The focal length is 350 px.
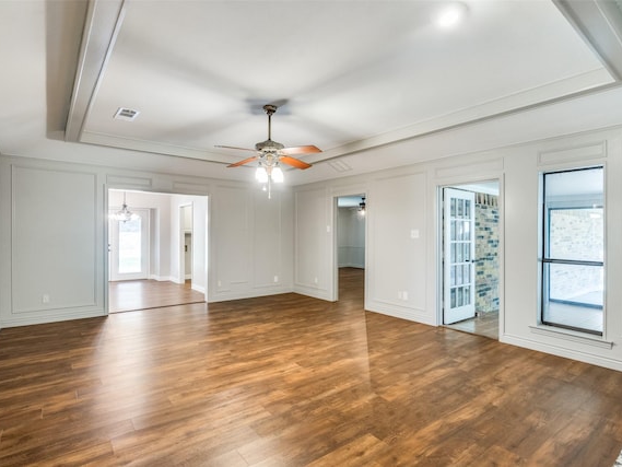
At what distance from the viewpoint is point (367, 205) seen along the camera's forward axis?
611 cm

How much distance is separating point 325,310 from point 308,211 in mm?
2273

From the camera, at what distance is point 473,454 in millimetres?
2173

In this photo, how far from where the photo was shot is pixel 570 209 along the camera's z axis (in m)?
3.99

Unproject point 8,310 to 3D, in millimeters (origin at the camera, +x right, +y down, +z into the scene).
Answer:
(-4316, 1090, 4932)

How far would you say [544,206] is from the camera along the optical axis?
162 inches

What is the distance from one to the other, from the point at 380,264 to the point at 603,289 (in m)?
2.97

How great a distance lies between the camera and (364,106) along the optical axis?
3636mm

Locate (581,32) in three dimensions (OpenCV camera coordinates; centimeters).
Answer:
(164, -123, 213)

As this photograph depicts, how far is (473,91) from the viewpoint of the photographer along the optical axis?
10.7 feet

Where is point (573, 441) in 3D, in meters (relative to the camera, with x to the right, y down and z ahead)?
(1.75, 1.38, 2.33)

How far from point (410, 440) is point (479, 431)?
0.52 metres

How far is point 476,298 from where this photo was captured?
234 inches

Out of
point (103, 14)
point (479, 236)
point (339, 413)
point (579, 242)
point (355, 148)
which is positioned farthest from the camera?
point (479, 236)

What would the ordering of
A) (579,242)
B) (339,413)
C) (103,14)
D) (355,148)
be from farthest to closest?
(355,148) > (579,242) > (339,413) > (103,14)

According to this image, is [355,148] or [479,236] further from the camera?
[479,236]

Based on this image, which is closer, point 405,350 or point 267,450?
point 267,450

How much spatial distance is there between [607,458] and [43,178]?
6.95m

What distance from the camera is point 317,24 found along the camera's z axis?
2.21 m

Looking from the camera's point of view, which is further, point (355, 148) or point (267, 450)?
point (355, 148)

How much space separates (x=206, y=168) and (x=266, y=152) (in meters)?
2.87

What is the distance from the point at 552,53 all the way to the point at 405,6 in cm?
134

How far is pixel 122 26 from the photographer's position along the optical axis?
224cm
